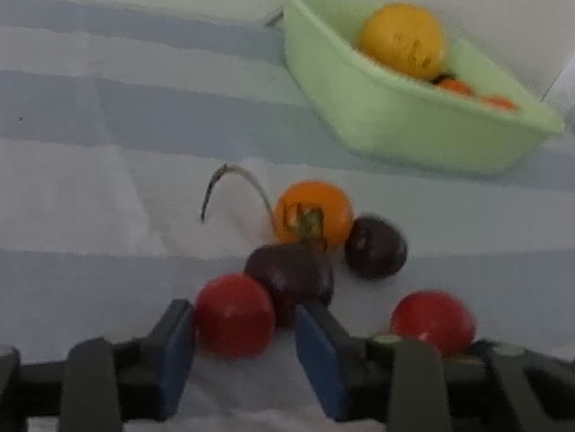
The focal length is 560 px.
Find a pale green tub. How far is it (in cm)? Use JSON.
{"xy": [420, 128], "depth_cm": 28.8}
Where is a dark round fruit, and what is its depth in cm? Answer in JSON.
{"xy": [376, 247], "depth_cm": 21.1}
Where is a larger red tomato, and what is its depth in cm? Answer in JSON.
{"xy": [431, 322], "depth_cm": 17.6}
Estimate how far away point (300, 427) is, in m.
0.157
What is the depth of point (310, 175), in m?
0.266
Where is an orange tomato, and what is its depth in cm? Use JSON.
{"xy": [312, 214], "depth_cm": 19.8}
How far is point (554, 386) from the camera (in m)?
0.079
